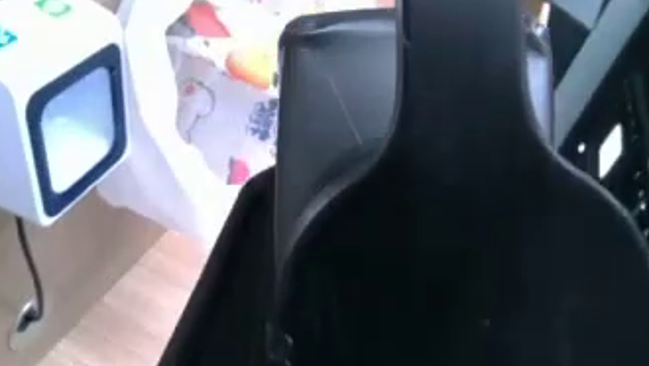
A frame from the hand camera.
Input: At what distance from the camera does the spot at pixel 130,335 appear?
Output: Roughly 27.1 in
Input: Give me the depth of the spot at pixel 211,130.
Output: Roughly 26.0 in
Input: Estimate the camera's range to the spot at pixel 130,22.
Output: Roughly 17.0 in
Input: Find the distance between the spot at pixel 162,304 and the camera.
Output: Roughly 29.0 in
